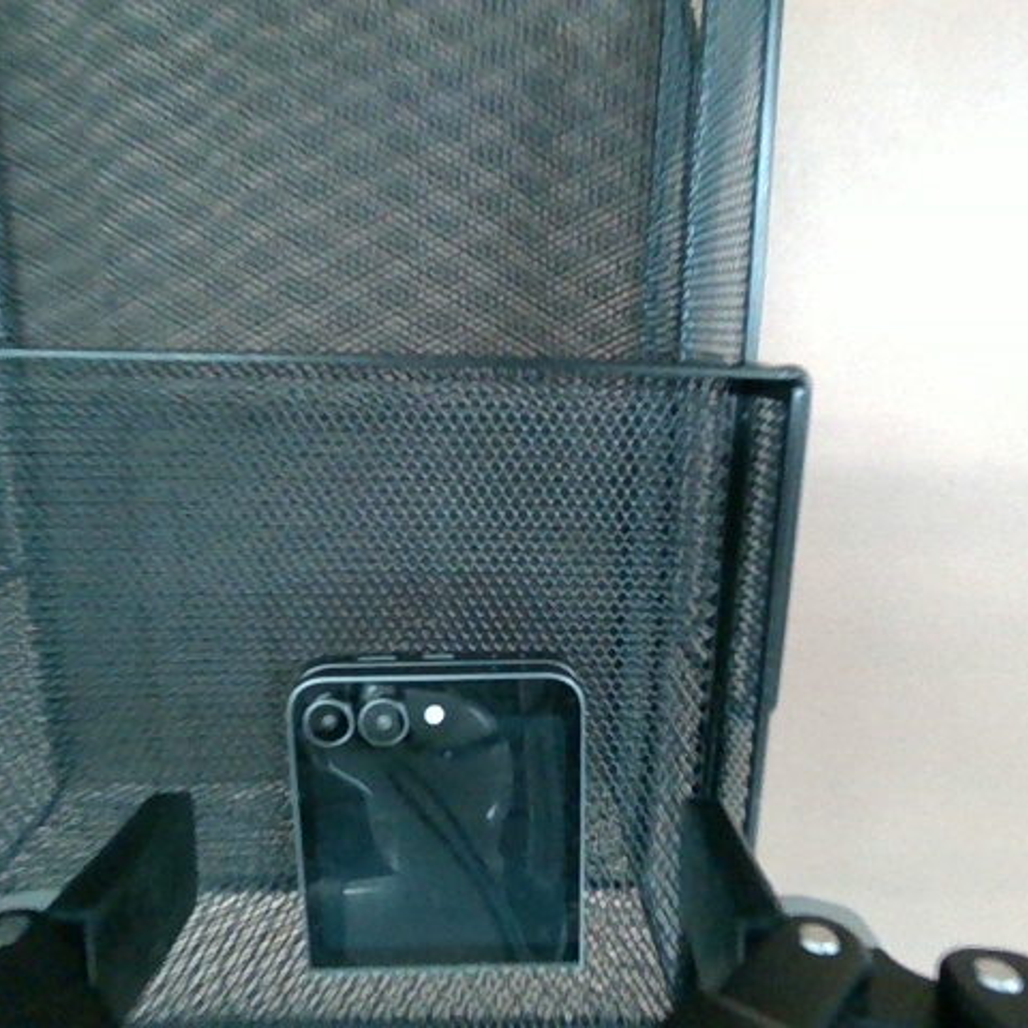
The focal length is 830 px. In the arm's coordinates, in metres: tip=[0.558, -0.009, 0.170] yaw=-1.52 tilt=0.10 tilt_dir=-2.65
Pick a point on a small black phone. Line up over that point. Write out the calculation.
Small black phone: at (435, 765)
Spot straight below the gripper: (447, 745)
Gap right in the picture ≈ -0.002 m
Gap up in the picture ≈ -0.005 m
Picture right, in the arm's axes = (cos(yaw), sin(yaw)) = (cos(-1.52), sin(-1.52)) = (0.051, -0.999)
Picture up, in the arm's axes = (-sin(yaw), cos(yaw)) = (0.999, 0.051)
Move = gap right · picture right + gap up · picture up = -0.002 · (0.051, -0.999) + (-0.005) · (0.999, 0.051) = (-0.005, 0.002) m
Target = tip + move = (0.558, -0.009) + (-0.005, 0.002) = (0.553, -0.007) m
Length of the move = √((-0.005)² + 0.002²) = 0.005 m
Lined up to begin with (within 0.02 m)? 0.005 < 0.02, so yes
